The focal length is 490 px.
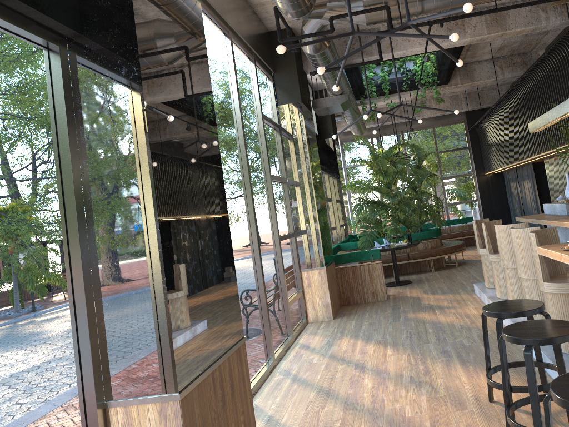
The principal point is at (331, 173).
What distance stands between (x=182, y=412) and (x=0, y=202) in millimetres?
1257

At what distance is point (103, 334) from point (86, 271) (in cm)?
33

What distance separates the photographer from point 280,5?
467 centimetres

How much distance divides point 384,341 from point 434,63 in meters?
5.90

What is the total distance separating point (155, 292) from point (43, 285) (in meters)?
0.48

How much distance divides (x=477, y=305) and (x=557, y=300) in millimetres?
2899

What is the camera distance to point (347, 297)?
819cm

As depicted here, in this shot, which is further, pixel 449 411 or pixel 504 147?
pixel 504 147

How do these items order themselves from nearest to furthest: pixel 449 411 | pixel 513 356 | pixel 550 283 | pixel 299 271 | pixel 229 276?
pixel 229 276, pixel 449 411, pixel 550 283, pixel 513 356, pixel 299 271

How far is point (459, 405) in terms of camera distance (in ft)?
11.9

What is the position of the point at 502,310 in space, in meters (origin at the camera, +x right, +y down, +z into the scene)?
(1.16, 0.93, 3.36)

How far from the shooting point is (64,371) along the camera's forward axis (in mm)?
2243

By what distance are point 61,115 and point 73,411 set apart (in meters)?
1.40

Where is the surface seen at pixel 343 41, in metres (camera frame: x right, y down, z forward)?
(0.19, -2.19, 8.19)

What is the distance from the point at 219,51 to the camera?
5.29 m

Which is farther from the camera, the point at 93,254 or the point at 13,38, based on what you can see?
the point at 93,254

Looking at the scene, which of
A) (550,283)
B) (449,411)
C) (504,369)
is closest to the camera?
(504,369)

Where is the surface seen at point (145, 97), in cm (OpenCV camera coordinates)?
(-94, -39, 250)

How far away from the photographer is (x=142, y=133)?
8.08ft

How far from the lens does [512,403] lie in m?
3.19

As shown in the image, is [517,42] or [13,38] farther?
[517,42]

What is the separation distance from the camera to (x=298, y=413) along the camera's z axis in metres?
3.91

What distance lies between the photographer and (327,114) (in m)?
8.99
